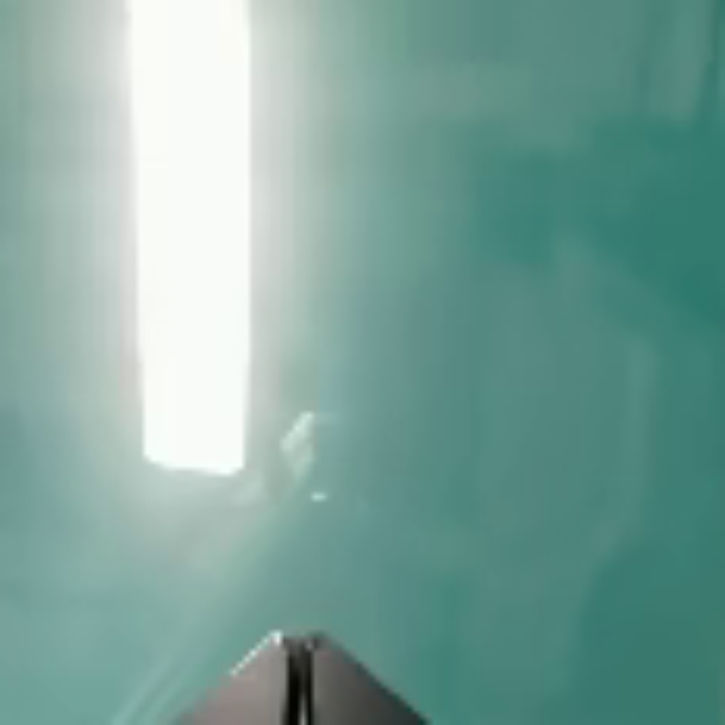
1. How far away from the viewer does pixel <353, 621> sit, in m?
0.309 metres
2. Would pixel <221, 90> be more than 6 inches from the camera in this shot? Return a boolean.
True
